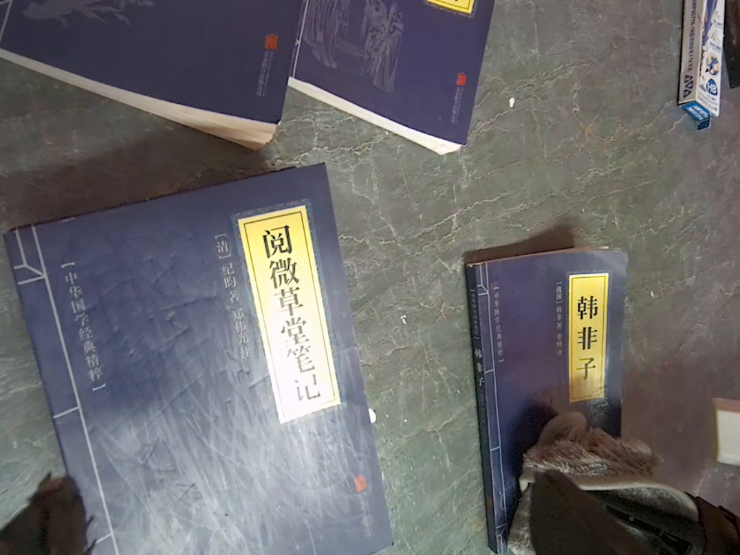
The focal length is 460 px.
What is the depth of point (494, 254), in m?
0.334
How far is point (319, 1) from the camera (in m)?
0.268
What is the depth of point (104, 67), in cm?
20.5
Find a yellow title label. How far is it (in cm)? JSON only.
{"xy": [274, 233], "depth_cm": 20.1}
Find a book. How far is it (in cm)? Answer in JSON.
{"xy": [187, 299], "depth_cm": 19.3}
